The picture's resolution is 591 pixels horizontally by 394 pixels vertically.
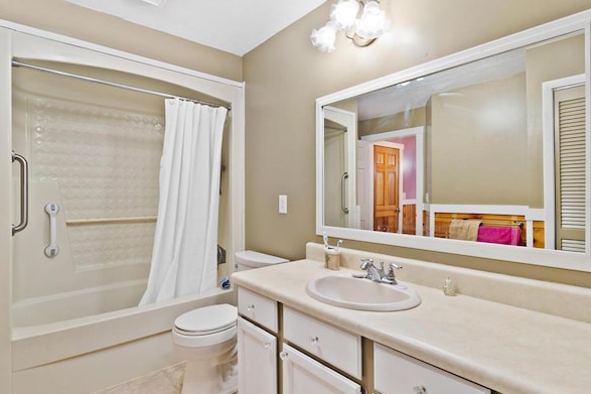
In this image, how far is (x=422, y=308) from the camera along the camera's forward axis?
1.07 meters

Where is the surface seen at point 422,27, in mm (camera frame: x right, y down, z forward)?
(577, -767, 1404)

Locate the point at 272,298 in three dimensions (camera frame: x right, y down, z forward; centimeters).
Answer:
(-10, 45, 134)

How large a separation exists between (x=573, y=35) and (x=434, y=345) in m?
1.09

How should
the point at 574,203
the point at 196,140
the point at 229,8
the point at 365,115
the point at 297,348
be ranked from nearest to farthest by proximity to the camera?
the point at 574,203
the point at 297,348
the point at 365,115
the point at 229,8
the point at 196,140

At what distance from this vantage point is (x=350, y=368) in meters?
1.02

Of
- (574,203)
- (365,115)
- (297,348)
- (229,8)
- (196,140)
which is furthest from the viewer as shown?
(196,140)

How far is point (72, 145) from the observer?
2419 millimetres

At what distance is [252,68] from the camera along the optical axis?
2520mm

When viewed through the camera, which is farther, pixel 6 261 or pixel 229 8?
pixel 229 8

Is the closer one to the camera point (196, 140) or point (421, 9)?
point (421, 9)

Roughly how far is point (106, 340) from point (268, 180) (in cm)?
146

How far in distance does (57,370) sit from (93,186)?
1.34 meters

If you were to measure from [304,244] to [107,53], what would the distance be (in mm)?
1784

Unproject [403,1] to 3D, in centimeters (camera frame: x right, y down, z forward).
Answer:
(51, -93, 147)

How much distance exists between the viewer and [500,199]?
1.16 meters

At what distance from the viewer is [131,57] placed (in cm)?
212

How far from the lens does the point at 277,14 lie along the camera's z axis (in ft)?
6.62

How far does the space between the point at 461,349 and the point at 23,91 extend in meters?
2.95

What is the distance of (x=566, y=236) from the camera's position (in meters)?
1.01

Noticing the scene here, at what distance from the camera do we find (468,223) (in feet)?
4.10

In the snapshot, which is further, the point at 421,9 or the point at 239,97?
the point at 239,97

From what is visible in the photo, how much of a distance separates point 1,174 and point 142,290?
142 centimetres
